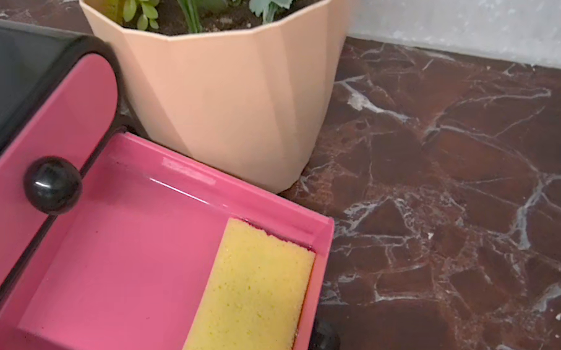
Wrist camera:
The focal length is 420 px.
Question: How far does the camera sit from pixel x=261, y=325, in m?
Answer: ~0.277 metres

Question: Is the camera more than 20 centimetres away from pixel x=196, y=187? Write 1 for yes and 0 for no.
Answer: 1

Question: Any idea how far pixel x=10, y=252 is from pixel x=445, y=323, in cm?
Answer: ~30.9 centimetres

